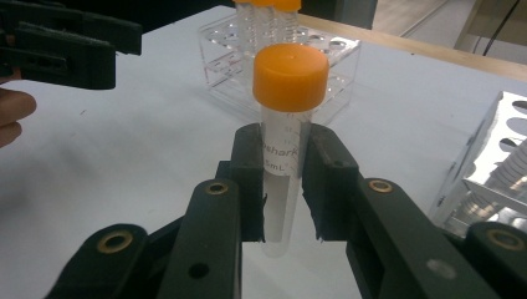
Operator: Does a 0.03 metres opening suffice to grasp the orange cap at 291,65 across its width? (Y/N)
Robot: Y.
Operator: How far does the camera sit from the orange cap at 291,65, in m? Reply in plain English.
Robot: That's 0.064 metres.
